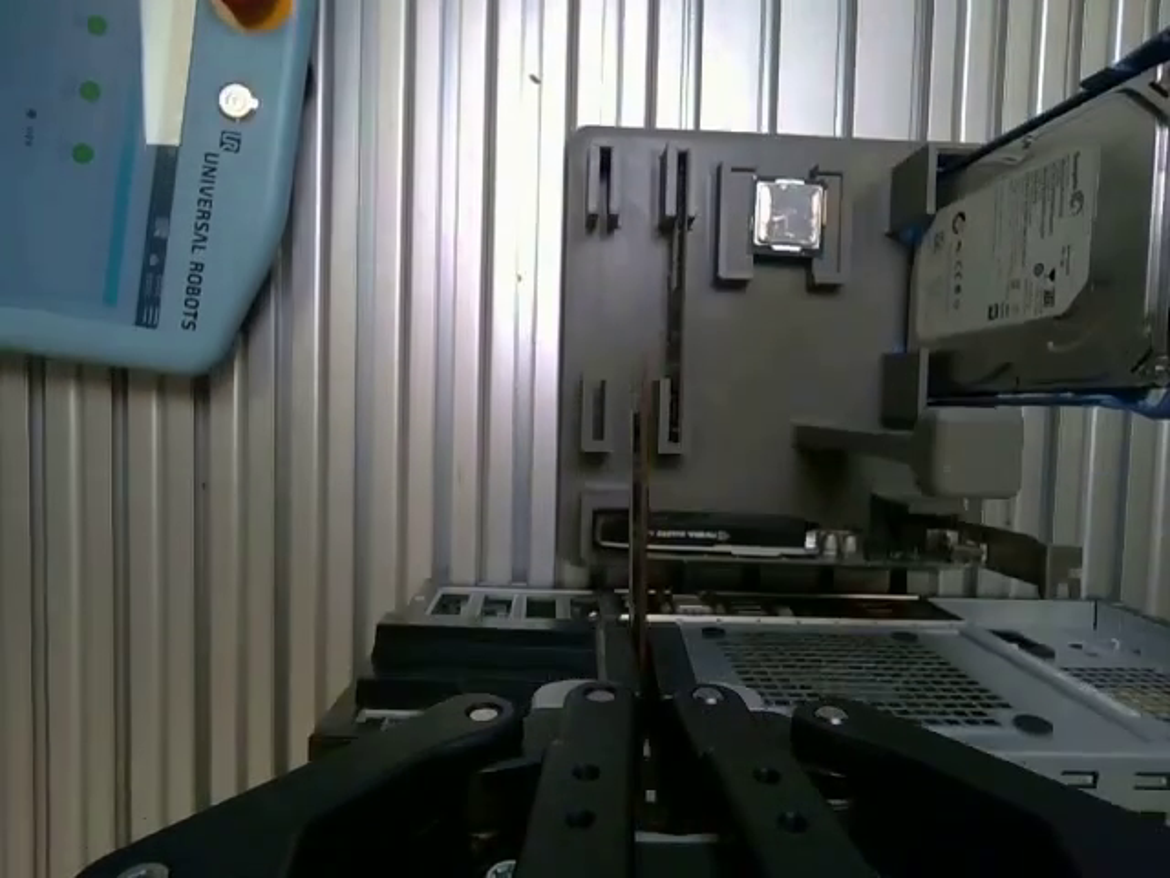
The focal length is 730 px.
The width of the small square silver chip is 1.3 in.
